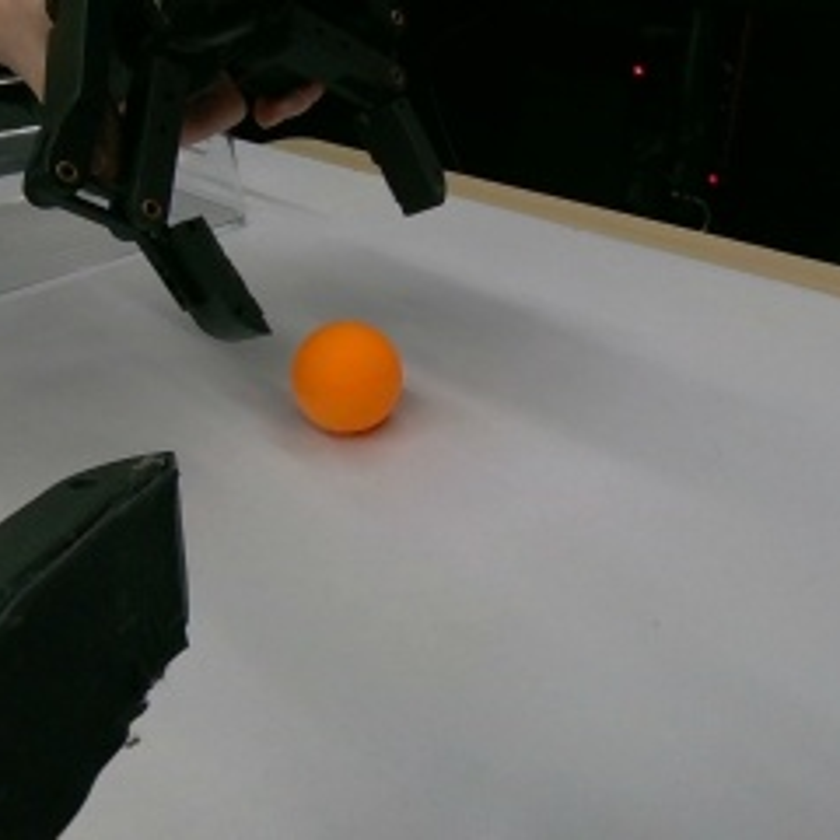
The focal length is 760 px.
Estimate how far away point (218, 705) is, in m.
0.186
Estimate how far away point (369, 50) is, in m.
0.263
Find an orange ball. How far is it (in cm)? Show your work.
Position in the image: (348, 358)
Opposite edges: (346, 323), (346, 432)
Apparent size = 432 - 323 = 109 px
Actual size: about 3.8 cm
Distance = focal length * actual size / apparent size = 760 * 3.8 / 109 = 26.5 cm
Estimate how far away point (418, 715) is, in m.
0.182
